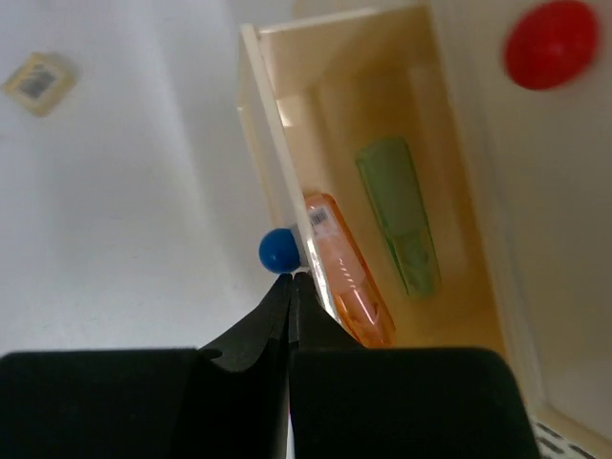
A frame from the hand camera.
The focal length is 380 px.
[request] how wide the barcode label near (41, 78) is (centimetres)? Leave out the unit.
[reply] 1.3
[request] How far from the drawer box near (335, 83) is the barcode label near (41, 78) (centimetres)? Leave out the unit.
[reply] 18.0
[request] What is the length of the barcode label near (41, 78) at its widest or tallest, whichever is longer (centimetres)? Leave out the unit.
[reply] 2.1
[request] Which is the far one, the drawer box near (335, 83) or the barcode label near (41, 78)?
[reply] barcode label
